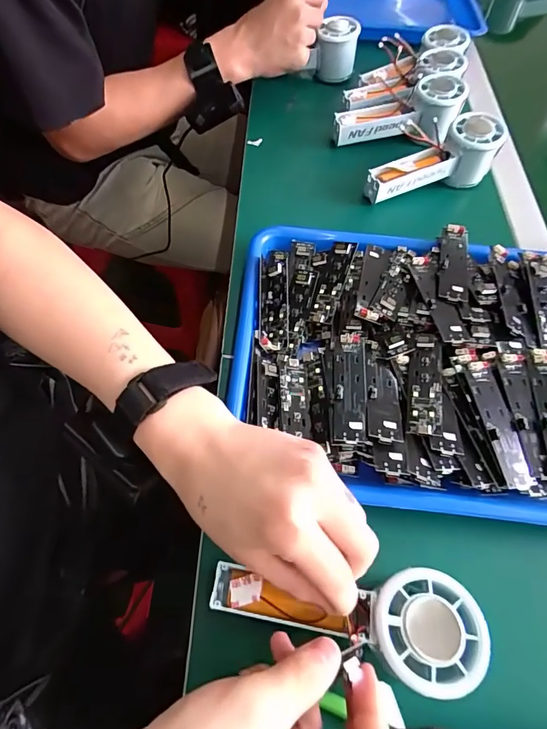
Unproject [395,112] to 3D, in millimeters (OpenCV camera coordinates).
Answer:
(145, -302, 496)

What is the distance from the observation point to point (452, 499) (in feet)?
1.002

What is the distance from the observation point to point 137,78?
1.600 feet

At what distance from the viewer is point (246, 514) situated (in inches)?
8.67

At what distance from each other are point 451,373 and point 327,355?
9.8 centimetres

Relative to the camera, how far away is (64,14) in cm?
41.0

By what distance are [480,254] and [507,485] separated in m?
0.220

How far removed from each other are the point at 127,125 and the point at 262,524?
49.9cm

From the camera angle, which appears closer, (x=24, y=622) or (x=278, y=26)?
(x=24, y=622)

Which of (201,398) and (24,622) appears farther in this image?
(24,622)

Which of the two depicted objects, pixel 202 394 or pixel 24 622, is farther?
pixel 24 622

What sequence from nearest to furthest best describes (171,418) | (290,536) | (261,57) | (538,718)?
1. (290,536)
2. (171,418)
3. (538,718)
4. (261,57)

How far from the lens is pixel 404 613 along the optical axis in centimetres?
24.6

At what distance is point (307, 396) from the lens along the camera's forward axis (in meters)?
0.344

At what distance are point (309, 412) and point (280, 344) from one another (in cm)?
6.6

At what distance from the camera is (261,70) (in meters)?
0.508

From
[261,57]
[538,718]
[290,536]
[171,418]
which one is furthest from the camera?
[261,57]

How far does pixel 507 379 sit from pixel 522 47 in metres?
1.653

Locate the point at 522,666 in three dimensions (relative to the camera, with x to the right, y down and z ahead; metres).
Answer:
(0.170, 0.205, 0.314)

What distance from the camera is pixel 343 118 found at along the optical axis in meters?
0.493

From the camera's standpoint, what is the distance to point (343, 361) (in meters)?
0.343

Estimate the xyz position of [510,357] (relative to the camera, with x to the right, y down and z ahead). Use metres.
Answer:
(0.184, -0.007, 0.341)

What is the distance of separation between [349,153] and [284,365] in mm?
328
